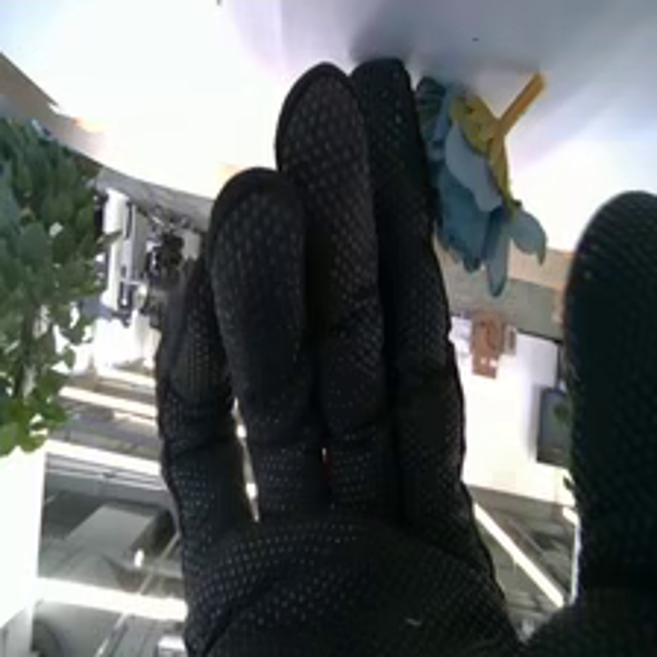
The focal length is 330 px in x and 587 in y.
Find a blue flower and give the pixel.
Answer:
[470, 206]

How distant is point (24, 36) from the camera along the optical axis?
0.151m

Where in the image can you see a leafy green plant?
(36, 280)
